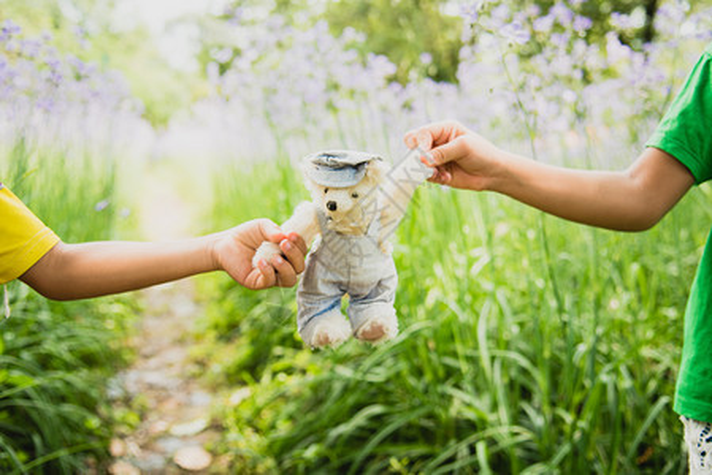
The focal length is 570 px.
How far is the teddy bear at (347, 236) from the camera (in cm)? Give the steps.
Edges: (366, 152), (322, 348)
True size ≈ 31.2 cm
Size in the image = √((366 - 322)² + (348 - 152)²) = 201 px
Depth = focal length · true size / size in the image = 570 · 31.2 / 201 = 88.5 cm
